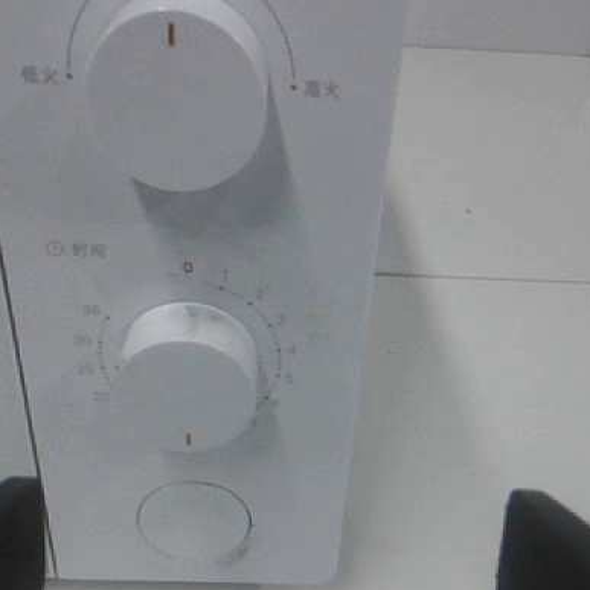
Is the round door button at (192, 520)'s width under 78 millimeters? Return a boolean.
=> true
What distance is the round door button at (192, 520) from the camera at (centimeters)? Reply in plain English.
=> The z-distance from the camera to the round door button at (192, 520) is 24.0 centimeters.
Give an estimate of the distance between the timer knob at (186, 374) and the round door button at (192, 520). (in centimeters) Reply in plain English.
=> Taking depth into account, the timer knob at (186, 374) and the round door button at (192, 520) are 7.1 centimeters apart.
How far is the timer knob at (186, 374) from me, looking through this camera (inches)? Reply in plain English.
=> The timer knob at (186, 374) appears at a camera distance of 7.4 inches.
